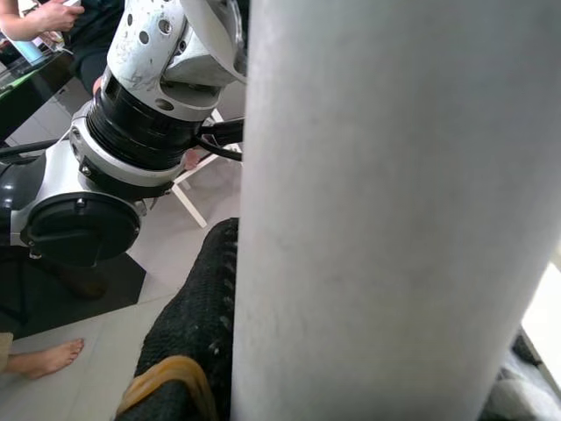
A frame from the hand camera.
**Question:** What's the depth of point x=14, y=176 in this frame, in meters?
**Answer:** 0.224

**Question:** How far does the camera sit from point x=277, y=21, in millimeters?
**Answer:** 48

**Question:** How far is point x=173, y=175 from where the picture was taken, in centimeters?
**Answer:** 22.4

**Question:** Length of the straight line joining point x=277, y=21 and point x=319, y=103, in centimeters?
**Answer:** 1.3

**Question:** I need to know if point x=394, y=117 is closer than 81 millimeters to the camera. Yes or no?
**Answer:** yes

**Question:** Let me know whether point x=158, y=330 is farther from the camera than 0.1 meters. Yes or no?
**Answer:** no

